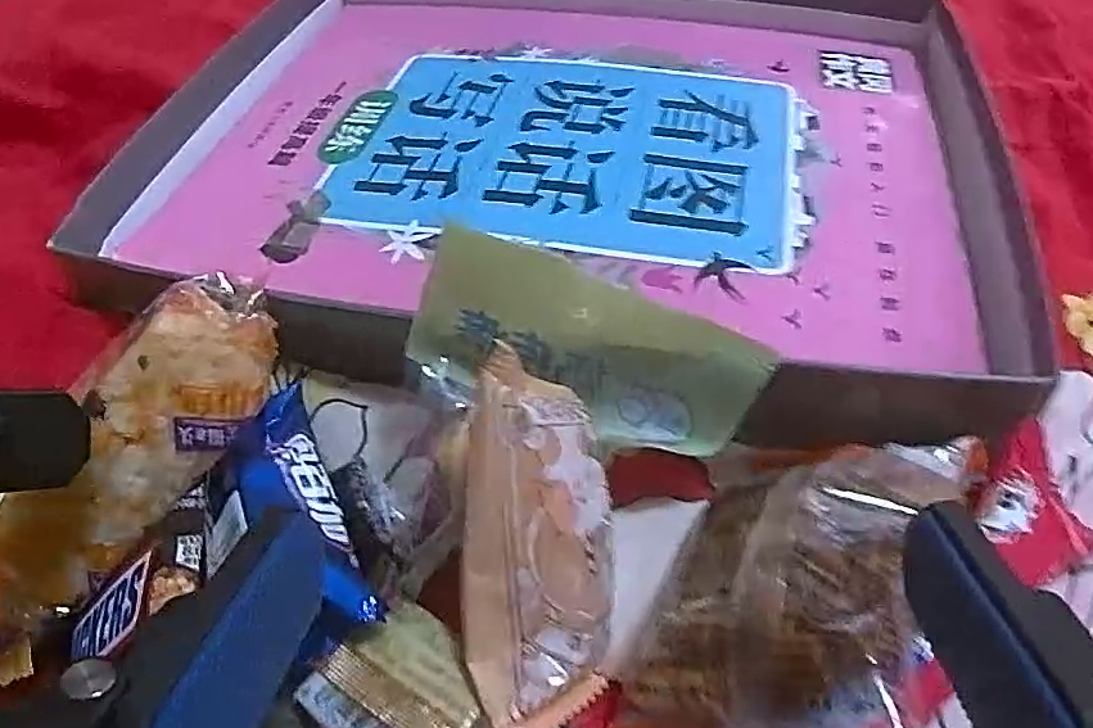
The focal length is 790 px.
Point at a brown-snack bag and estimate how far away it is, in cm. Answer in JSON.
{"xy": [777, 615], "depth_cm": 13.5}
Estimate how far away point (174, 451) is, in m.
0.142
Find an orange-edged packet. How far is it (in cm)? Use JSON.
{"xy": [529, 550], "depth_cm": 14.1}
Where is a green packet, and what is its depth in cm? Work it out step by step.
Pixel: (573, 344)
Edges: (422, 297), (754, 401)
Apparent span = √((754 - 422)² + (401 - 297)²) = 348 px
Actual span ≈ 7.9 cm
Depth = focal length × actual span / apparent span = 790 × 7.9 / 348 = 17.9 cm
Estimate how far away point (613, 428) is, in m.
0.182
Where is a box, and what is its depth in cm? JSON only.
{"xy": [1008, 213], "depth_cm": 22.2}
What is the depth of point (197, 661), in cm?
7.1
